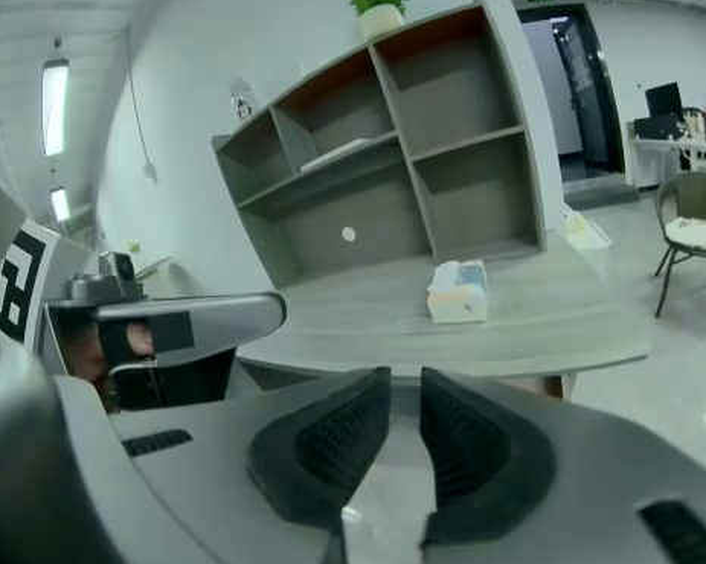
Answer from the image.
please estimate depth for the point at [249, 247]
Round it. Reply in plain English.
The point at [249, 247] has a depth from the camera of 101 cm.
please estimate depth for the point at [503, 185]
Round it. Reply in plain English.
The point at [503, 185] has a depth from the camera of 46 cm.
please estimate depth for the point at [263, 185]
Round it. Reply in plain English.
The point at [263, 185] has a depth from the camera of 81 cm.
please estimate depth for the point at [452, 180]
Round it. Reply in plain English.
The point at [452, 180] has a depth from the camera of 52 cm.
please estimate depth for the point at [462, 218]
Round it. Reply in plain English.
The point at [462, 218] has a depth from the camera of 55 cm.
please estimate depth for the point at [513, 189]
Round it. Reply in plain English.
The point at [513, 189] has a depth from the camera of 45 cm.
